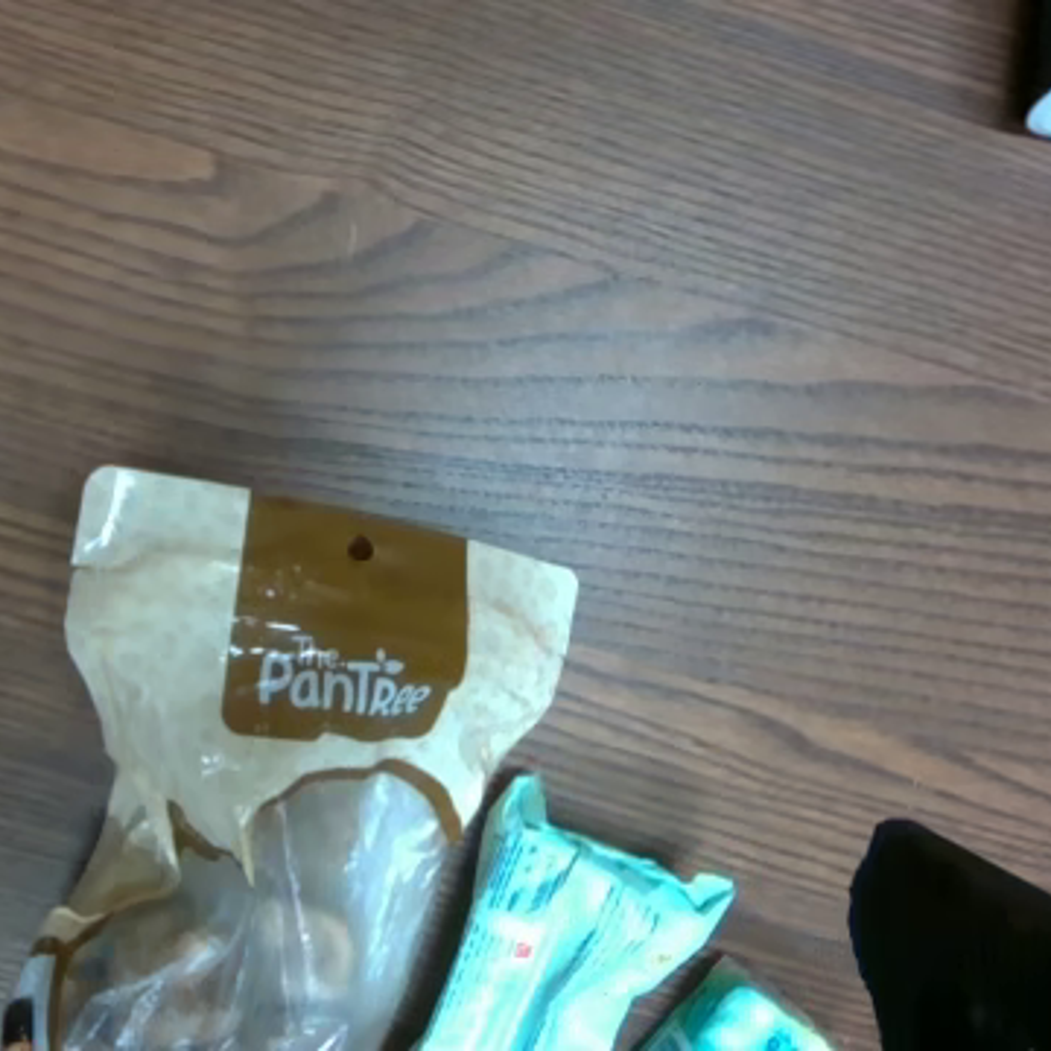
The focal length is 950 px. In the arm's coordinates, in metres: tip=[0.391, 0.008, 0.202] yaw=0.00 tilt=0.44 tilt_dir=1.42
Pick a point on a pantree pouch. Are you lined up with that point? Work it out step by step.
Pantree pouch: at (319, 646)
Where the gripper would land: (348, 643)
Gap right in the picture ≈ -0.008 m
Gap up in the picture ≈ -0.001 m
Picture right, in the arm's axes = (cos(yaw), sin(yaw)) = (cos(0.00), sin(0.00)) = (1.000, 0.000)
Picture up, in the arm's axes = (-sin(yaw), cos(yaw)) = (0.000, 1.000)
Move = gap right × picture right + gap up × picture up = -0.008 × (1.000, 0.000) + (-0.001) × (0.000, 1.000) = (-0.008, -0.001) m
New position = tip + move = (0.391, 0.008) + (-0.008, -0.001) = (0.383, 0.007) m
Length of the move = √((-0.008)² + (-0.001)²) = 0.008 m
Lined up (within 0.02 m)? 0.008 < 0.02, so yes
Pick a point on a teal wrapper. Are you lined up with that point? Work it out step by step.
Teal wrapper: at (585, 924)
Where the gripper would land: (348, 643)
Gap right in the picture ≈ 0.071 m
Gap up in the picture ≈ -0.085 m
Picture right, in the arm's axes = (cos(yaw), sin(yaw)) = (cos(0.00), sin(0.00)) = (1.000, 0.000)
Picture up, in the arm's axes = (-sin(yaw), cos(yaw)) = (0.000, 1.000)
Move = gap right × picture right + gap up × picture up = 0.071 × (1.000, 0.000) + (-0.085) × (0.000, 1.000) = (0.071, -0.085) m
New position = tip + move = (0.391, 0.008) + (0.071, -0.085) = (0.462, -0.077) m
Length of the move = √(0.071² + (-0.085)²) = 0.111 m
Lined up (within 0.02 m)? 0.111 ≥ 0.02, so no
